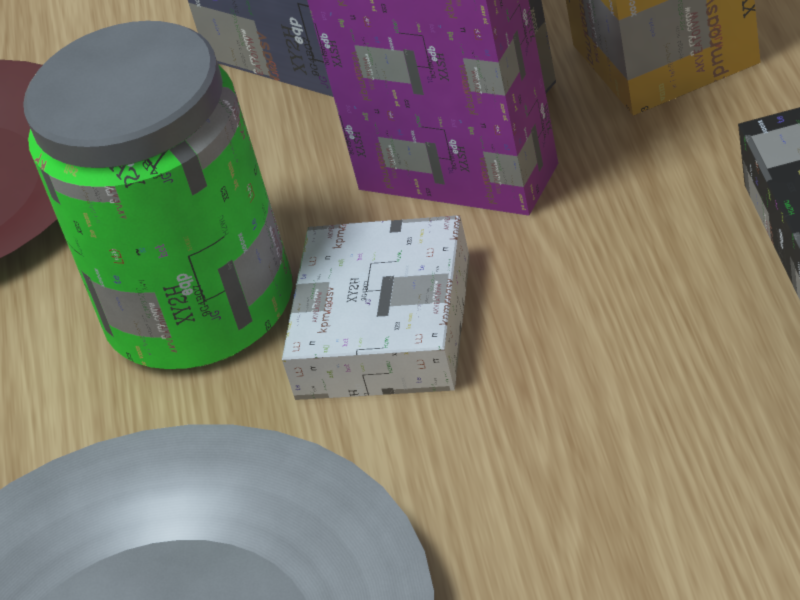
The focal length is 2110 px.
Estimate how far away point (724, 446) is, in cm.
83.7
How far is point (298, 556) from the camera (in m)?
0.83
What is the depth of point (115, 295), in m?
0.90
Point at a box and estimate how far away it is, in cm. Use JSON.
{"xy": [378, 309], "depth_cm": 89.4}
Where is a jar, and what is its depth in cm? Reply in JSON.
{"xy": [158, 193], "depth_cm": 85.4}
